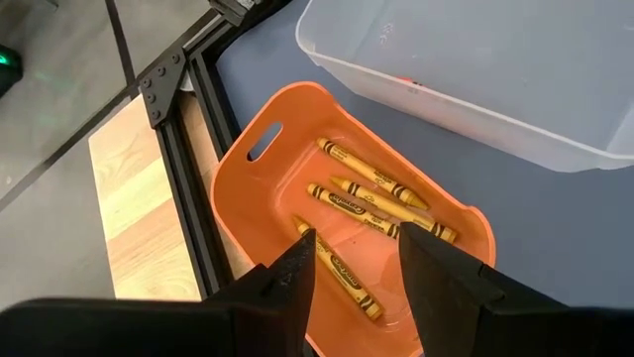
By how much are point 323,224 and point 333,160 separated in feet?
0.158

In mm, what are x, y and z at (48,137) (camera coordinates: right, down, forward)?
(-1808, -296, 2110)

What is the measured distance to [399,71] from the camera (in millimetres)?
235

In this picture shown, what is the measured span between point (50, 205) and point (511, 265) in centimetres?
249.3

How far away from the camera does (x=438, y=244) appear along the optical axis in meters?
0.086

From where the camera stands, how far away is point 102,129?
0.376m

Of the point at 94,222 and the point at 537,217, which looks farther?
the point at 94,222

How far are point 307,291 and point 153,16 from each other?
2.257 m

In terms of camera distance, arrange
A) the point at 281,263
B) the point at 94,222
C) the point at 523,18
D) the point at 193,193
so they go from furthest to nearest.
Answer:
the point at 94,222 > the point at 193,193 > the point at 523,18 > the point at 281,263

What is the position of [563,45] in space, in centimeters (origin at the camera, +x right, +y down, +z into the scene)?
(14.9, -8.3, 19.4)

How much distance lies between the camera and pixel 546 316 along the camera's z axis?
4.6 cm

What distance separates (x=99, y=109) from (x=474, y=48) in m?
2.253

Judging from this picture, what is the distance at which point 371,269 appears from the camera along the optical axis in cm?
21.5

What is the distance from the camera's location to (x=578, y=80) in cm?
18.7

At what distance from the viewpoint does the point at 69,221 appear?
5.982 ft

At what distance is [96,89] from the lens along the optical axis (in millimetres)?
1972

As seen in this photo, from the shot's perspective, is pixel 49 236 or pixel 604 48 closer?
pixel 604 48

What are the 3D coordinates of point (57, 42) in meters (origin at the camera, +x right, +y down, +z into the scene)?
(-1.887, -1.005, 2.287)

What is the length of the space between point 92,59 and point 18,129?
857 millimetres

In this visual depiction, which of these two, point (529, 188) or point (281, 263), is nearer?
point (281, 263)

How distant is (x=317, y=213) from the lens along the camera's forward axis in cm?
23.7

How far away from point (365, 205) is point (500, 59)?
13.1 cm

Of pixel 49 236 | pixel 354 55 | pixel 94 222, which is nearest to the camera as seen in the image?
pixel 354 55
